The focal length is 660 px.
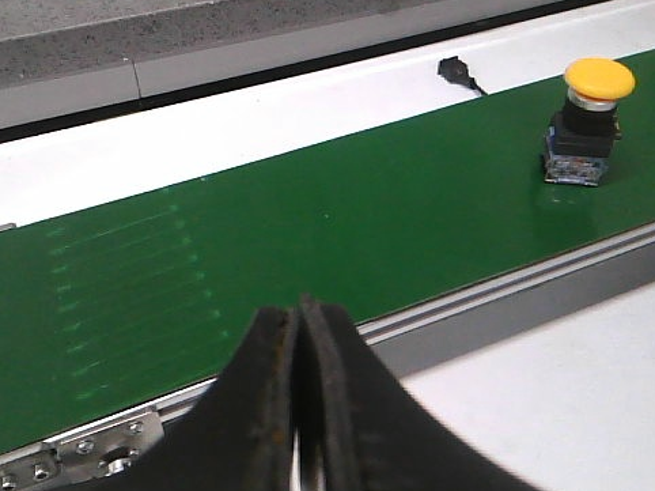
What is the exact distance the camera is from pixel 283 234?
40.6cm

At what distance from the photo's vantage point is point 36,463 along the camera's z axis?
0.315 metres

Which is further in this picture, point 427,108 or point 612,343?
point 427,108

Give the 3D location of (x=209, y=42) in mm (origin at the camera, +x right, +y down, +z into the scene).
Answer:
(-103, -178, 571)

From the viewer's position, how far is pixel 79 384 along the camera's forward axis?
338 millimetres

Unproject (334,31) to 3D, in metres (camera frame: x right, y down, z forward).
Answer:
(0.007, -0.203, 0.624)

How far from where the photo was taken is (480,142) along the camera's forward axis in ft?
1.512

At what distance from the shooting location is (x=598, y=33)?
686 mm

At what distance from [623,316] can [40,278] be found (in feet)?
1.199

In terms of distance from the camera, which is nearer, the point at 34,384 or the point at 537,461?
the point at 34,384

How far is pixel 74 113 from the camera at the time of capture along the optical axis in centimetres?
58.0

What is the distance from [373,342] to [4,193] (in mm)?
335

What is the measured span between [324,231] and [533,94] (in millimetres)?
206

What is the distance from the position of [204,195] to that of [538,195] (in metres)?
0.213

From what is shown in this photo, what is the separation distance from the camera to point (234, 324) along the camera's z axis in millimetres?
363

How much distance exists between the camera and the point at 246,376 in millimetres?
93

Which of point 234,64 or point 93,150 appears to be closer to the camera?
point 93,150

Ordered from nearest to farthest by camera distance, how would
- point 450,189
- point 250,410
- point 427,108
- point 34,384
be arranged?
point 250,410 → point 34,384 → point 450,189 → point 427,108

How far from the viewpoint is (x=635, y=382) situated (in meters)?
0.419

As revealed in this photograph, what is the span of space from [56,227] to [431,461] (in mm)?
383

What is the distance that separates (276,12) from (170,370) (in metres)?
0.354

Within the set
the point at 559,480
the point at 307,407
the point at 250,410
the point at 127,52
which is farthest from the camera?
the point at 127,52

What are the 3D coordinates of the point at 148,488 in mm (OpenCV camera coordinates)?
(-17, 23, 64)
